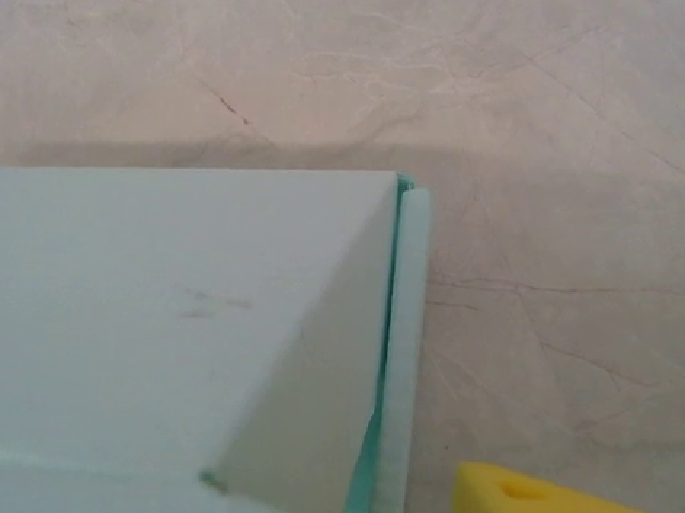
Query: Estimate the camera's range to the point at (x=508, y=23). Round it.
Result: 8 in
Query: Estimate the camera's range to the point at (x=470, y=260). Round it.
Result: 7 in
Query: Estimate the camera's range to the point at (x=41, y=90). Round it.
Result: 9 in
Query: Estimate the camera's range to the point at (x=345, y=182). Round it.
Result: 5 in
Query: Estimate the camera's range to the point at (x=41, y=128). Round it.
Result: 9 in
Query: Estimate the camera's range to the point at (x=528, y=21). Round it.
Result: 8 in
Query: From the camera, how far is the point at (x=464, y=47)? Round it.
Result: 8 in
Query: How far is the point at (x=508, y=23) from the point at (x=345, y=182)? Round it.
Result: 4 in
